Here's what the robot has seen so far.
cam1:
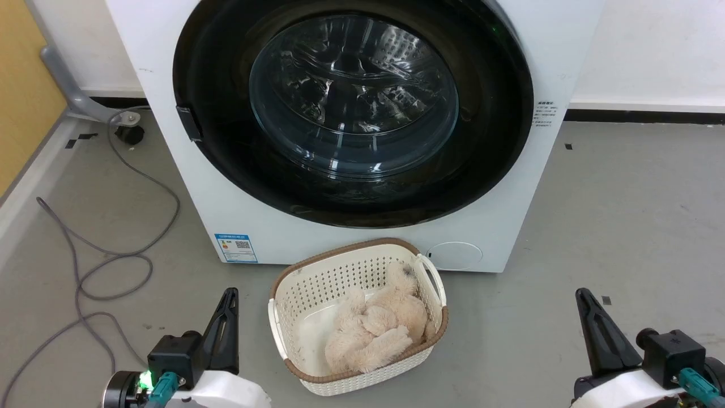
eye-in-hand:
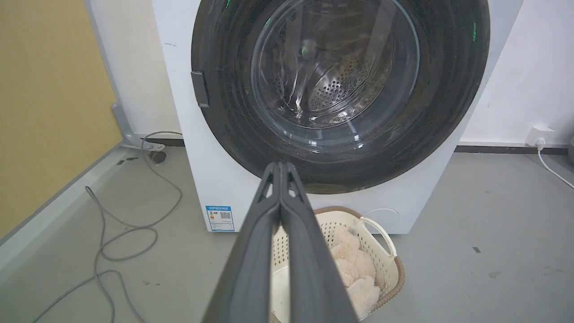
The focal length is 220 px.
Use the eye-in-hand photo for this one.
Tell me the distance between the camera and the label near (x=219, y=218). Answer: approx. 636 millimetres
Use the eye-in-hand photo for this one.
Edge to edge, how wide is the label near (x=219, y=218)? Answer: approx. 71 millimetres
